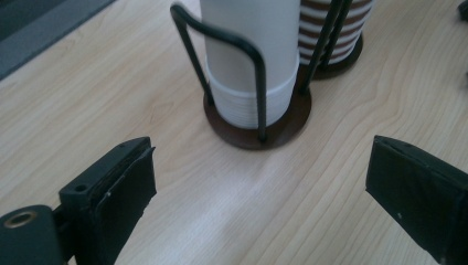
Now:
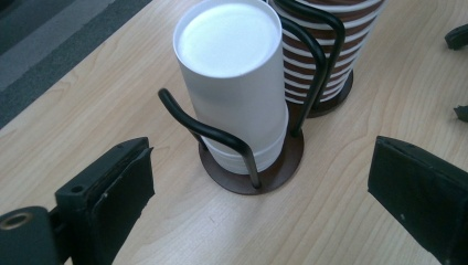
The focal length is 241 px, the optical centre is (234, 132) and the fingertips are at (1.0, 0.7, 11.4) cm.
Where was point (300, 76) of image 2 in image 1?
[312, 27]
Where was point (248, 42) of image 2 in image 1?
out of view
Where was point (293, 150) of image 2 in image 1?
[299, 108]
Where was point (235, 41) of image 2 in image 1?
out of view
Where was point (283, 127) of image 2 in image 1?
[294, 69]
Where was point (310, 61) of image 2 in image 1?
[324, 5]
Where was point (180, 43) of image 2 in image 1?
out of view
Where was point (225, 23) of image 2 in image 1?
out of view
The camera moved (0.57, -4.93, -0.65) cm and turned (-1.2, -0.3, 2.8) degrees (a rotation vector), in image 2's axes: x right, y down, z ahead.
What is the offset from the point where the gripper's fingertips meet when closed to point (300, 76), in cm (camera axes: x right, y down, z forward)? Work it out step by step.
Same point in image 1: (312, 27)
Lens distortion: small
With the camera's turn undone = (312, 27) rotated by (1.2, 0.3, -2.8) degrees = (309, 17)
Disparity in y = 17 - 76 = -59 px
Pixels from centre = 17 - 132 = -115 px
Depth = (focal length · move down - pixels from centre · move ahead) / disparity = (241 · (-4.93) - (-115) · (-0.65)) / (-59) = (-1188.13 - 74.75) / (-59) = -1262.88 / (-59) = 21.4 cm
Right of the camera = (x - centre x) · depth / focal length = (300 - 234) · 21.4 / 241 = 5.9 cm
Down from the camera = (y - centre y) · depth / focal length = (76 - 132) · 21.4 / 241 = -5.0 cm
Offset = (right, down, depth) - fingertips = (5.9, -5.0, 21.4) - (1.0, 0.7, 11.4) = (4.9, -5.7, 10.0) cm
Between the fingers? no
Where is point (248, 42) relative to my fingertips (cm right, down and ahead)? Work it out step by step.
Same point in image 1: out of view, so can't triangulate
Depth by eye ≈ 12.3 cm
Right of the camera = (x - centre x) · depth / focal length = (248 - 234) · 12.3 / 241 = 0.7 cm
Down from the camera = (y - centre y) · depth / focal length = (42 - 132) · 12.3 / 241 = -4.6 cm
Offset = (right, down, depth) - fingertips = (0.7, -4.6, 12.3) - (1.0, 0.7, 11.4) = (-0.3, -5.3, 0.9) cm
Between the fingers? no
